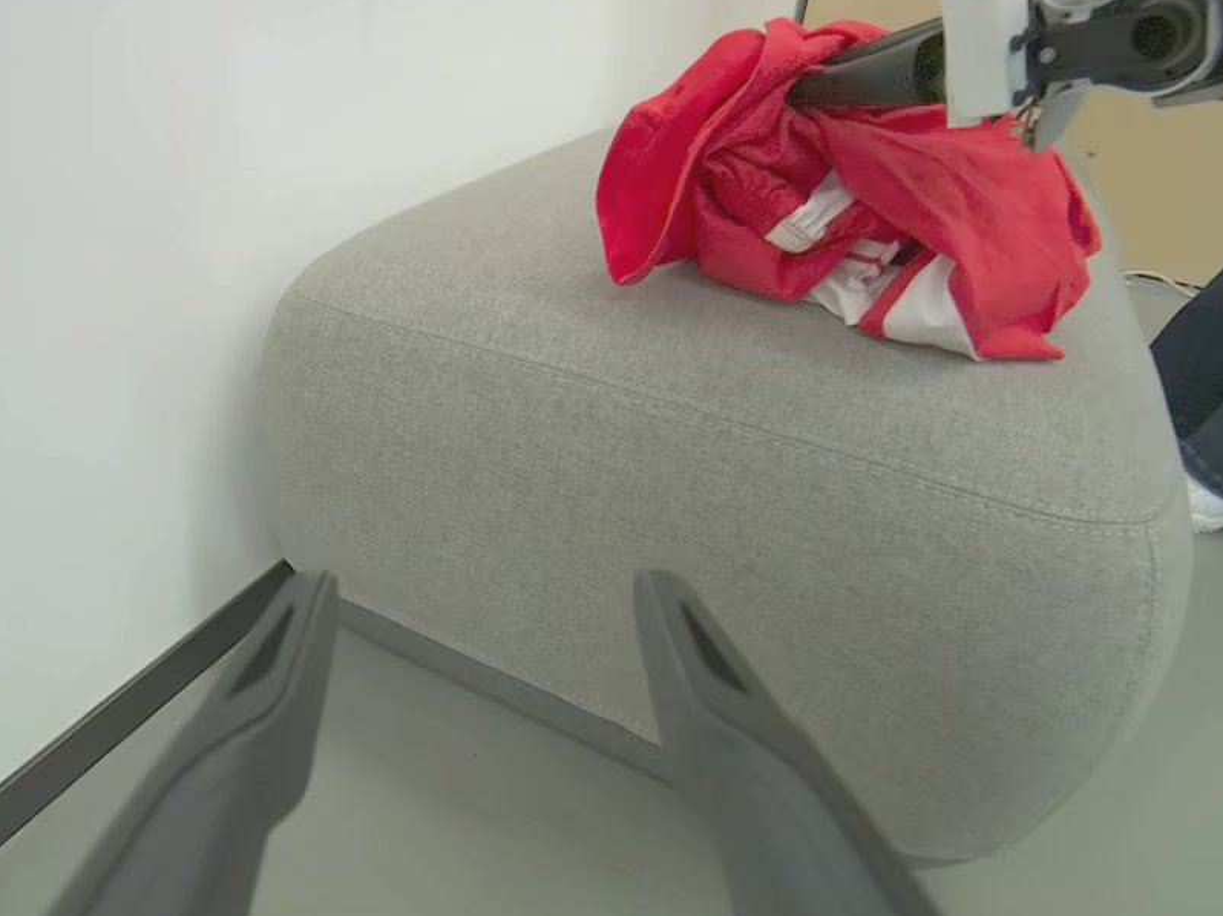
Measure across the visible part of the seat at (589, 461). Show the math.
Physical size ≈ 51.6 cm
Edges: (255, 394), (1189, 582)
Apparent size = √((1189 − 255)² + (582 − 394)²) = 953 px
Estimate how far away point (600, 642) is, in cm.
42.9
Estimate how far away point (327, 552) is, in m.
0.530
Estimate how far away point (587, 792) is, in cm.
55.7
